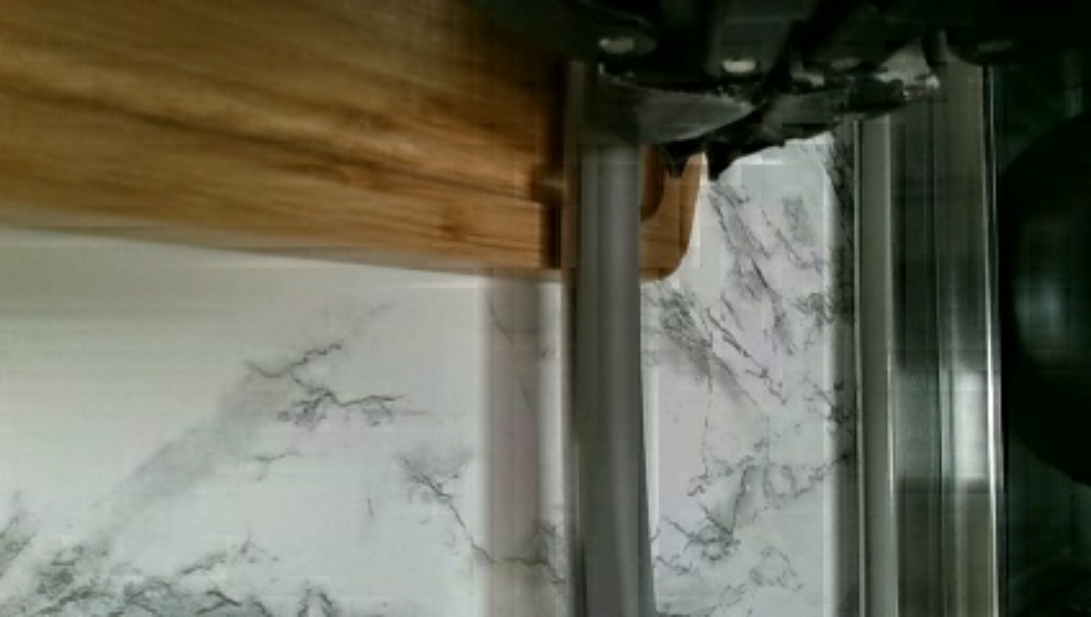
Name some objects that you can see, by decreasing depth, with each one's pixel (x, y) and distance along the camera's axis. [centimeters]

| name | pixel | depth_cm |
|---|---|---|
| gray metal bar | [876, 147] | 30.8 |
| gray metal bar | [963, 209] | 29.2 |
| black round object | [1045, 196] | 29.0 |
| wooden cutting board | [415, 132] | 15.1 |

